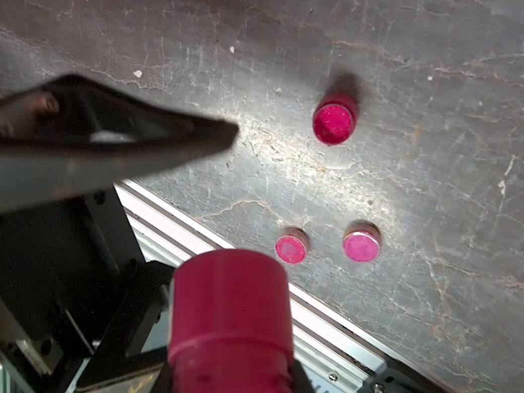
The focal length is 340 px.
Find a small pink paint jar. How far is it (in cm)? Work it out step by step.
Location: (228, 313)
Edge pixels: (169, 338), (293, 338)
Span in the image = 293 - 169 = 124 px
Physical span ~ 3.1 cm
Distance from the camera = focal length * physical span / span in the image = 340 * 3.1 / 124 = 8.5 cm
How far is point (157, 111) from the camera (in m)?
0.12
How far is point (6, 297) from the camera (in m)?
0.12
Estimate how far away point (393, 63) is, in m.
0.25
